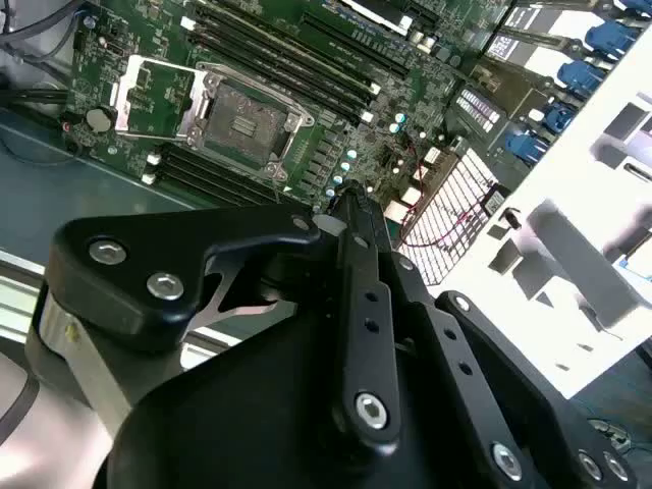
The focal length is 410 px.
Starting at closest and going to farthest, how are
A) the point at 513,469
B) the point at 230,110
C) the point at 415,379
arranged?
the point at 513,469 < the point at 415,379 < the point at 230,110

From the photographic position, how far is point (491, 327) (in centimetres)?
11.2

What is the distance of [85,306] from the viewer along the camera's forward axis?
7.3cm

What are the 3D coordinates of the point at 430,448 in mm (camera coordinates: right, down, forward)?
(19, 37, 72)

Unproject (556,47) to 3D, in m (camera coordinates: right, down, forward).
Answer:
(0.124, -0.104, 0.213)

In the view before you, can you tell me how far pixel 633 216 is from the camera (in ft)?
1.273

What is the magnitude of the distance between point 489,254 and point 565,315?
31.7 centimetres

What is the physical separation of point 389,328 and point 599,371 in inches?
22.20

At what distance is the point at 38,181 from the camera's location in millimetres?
309

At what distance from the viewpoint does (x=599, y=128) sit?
18.5cm

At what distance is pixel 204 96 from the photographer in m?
0.325

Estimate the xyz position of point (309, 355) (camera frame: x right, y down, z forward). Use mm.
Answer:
(-3, 23, 81)

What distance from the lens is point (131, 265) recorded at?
0.249 feet

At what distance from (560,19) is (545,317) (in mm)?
317

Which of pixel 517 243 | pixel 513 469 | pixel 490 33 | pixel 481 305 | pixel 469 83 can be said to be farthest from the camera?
pixel 481 305

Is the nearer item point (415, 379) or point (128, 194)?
point (415, 379)

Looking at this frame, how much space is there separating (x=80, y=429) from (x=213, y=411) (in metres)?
0.428

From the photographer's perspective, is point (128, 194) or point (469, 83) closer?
point (469, 83)

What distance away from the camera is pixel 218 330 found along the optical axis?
266 mm

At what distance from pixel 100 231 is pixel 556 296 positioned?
478 millimetres

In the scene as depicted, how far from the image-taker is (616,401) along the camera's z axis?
1776 mm

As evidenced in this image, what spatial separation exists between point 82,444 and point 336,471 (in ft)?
1.427
